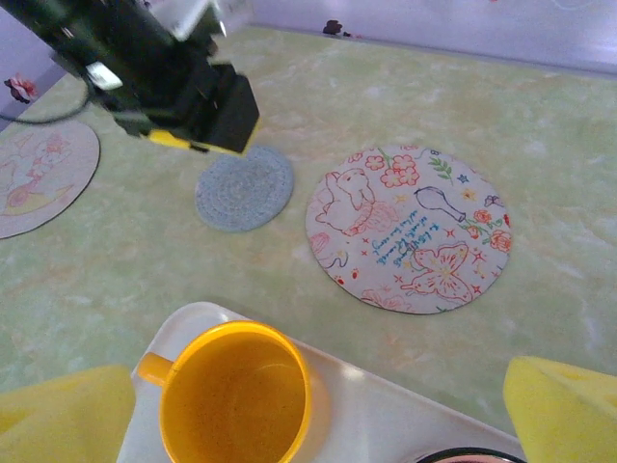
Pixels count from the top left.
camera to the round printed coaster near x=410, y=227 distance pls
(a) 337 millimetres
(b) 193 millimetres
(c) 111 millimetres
(a)
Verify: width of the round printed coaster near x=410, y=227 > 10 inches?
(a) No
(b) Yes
(a)
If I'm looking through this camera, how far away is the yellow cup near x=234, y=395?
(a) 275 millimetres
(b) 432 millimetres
(a)
